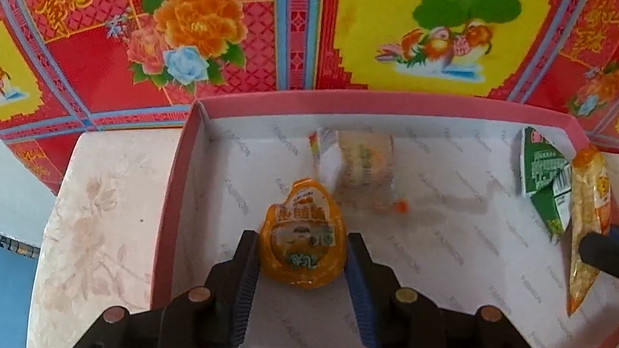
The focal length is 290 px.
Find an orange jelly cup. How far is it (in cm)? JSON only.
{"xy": [302, 233], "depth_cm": 11.3}
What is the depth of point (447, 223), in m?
0.137
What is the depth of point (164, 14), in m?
0.106
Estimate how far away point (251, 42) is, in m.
0.124
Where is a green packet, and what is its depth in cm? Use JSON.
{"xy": [542, 174], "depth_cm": 13.0}
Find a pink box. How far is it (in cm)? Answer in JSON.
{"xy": [170, 202], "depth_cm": 10.9}
